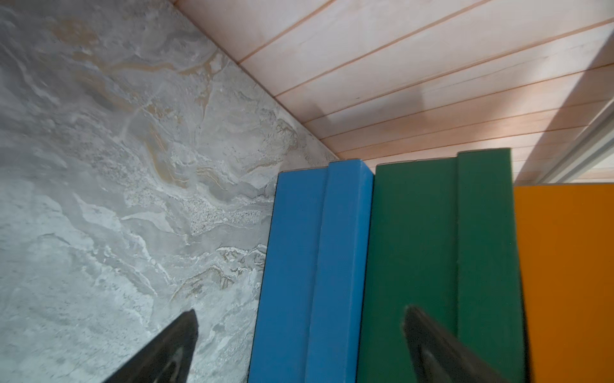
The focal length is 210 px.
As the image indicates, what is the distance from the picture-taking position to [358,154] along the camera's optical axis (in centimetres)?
48.4

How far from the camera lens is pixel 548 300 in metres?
0.160

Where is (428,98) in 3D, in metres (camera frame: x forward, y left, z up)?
(0.300, -0.177, 0.128)

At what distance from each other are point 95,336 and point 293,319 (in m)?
0.161

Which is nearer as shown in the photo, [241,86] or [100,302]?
[100,302]

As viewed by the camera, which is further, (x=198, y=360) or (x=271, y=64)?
(x=271, y=64)

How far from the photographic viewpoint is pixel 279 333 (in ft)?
0.779

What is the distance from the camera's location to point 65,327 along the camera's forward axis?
0.445 feet

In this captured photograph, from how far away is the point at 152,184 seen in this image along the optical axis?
0.176 m

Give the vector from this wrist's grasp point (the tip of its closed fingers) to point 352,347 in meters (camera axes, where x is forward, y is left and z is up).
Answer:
(0.106, -0.047, -0.083)

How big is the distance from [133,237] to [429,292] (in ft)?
0.824

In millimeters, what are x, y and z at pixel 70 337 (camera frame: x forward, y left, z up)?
(137, 148, -85)

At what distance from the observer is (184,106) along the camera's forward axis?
0.198 meters

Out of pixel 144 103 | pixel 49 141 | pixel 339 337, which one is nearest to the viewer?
pixel 49 141

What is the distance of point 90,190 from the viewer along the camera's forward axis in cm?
14.6

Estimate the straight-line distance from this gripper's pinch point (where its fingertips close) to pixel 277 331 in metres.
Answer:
0.173

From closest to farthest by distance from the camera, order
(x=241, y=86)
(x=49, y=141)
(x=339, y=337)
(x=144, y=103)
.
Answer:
1. (x=49, y=141)
2. (x=144, y=103)
3. (x=339, y=337)
4. (x=241, y=86)

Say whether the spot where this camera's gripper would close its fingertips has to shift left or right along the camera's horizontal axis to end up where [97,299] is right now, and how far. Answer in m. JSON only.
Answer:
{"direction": "left", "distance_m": 0.141}

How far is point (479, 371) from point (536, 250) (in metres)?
0.187

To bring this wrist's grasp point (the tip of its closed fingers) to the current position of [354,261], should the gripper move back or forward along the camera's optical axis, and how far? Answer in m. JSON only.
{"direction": "forward", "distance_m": 0.115}

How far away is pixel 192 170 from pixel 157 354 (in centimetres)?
16.1

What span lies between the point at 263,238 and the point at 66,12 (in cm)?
23.5

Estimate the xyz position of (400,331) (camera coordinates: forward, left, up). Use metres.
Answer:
(0.197, -0.090, -0.116)

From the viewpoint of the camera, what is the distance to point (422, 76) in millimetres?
265

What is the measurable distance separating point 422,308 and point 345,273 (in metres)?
0.072

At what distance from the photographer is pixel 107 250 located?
0.153 meters

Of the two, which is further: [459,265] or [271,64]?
[271,64]
